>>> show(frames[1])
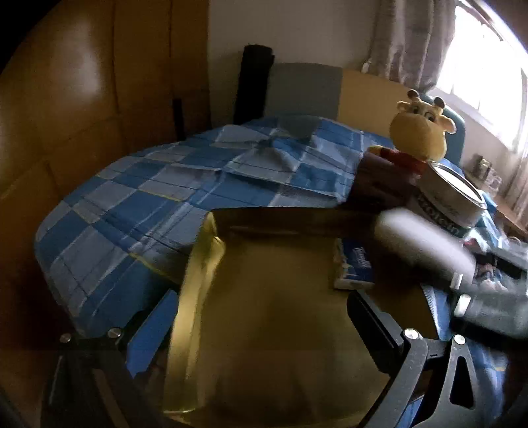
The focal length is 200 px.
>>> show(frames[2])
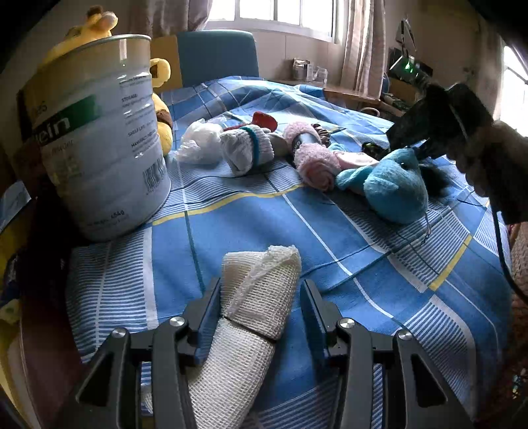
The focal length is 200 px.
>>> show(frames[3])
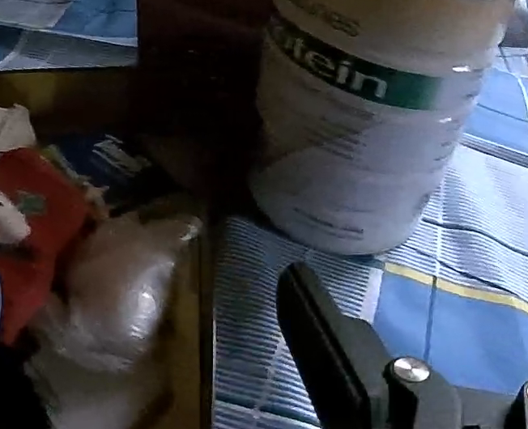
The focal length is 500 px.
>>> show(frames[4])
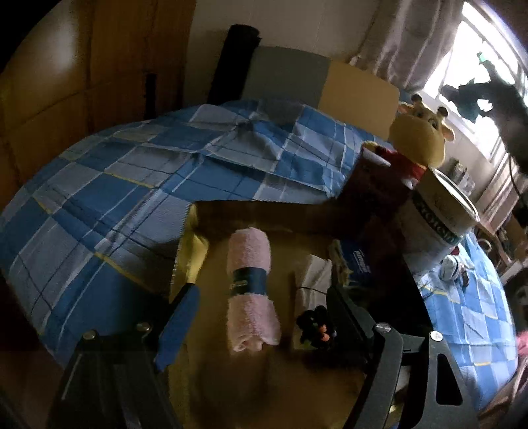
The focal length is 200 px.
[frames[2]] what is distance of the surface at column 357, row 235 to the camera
Along the camera's viewing axis, the surface at column 357, row 235 is 0.158 m out.

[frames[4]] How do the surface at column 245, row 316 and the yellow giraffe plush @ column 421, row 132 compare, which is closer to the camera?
Comparing the surface at column 245, row 316 with the yellow giraffe plush @ column 421, row 132, the nearer to the camera is the surface at column 245, row 316.

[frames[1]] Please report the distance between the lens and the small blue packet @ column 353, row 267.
From where the picture was taken, the small blue packet @ column 353, row 267 is about 0.240 m away.

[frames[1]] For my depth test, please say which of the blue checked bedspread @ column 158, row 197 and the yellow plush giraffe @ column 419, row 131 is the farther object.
Of the pair the blue checked bedspread @ column 158, row 197 and the yellow plush giraffe @ column 419, row 131, the one farther out is the blue checked bedspread.

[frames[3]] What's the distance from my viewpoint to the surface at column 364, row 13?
Looking through the camera, the surface at column 364, row 13 is about 0.186 m away.

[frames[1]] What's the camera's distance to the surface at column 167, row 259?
The picture puts the surface at column 167, row 259 at a depth of 0.290 m.

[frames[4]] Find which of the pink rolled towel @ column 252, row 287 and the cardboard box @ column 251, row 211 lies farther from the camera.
Of the pair the pink rolled towel @ column 252, row 287 and the cardboard box @ column 251, row 211, the one farther out is the cardboard box.

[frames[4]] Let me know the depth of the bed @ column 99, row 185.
The z-distance from the camera to the bed @ column 99, row 185 is 0.303 m.

